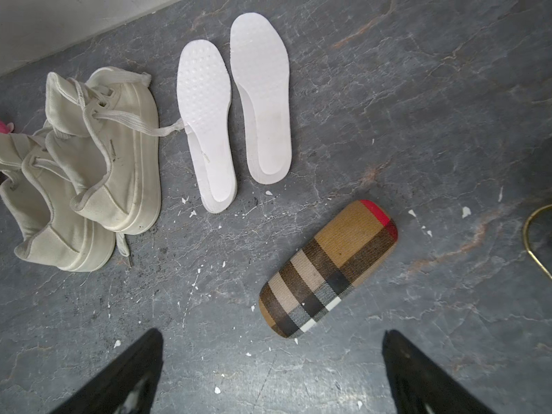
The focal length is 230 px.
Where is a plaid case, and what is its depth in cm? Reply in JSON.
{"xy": [328, 268], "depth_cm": 22.3}
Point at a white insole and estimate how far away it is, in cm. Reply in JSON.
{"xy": [259, 56], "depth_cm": 32.3}
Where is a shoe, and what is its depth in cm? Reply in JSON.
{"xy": [66, 242], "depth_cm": 29.8}
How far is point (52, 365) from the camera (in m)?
0.347
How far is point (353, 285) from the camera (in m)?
0.220
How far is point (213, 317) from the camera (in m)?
0.288
